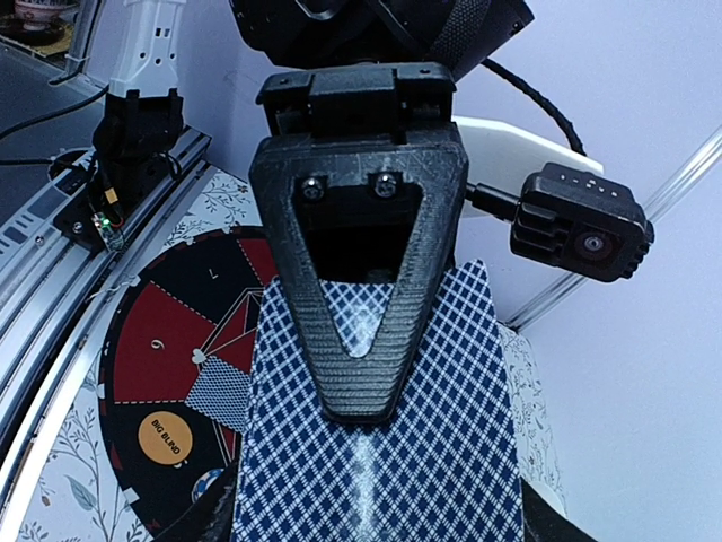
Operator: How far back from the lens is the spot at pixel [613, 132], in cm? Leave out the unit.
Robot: 52.8
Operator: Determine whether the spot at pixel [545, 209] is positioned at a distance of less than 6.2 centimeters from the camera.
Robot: nope
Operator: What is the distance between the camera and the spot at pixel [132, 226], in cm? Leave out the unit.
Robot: 39.3
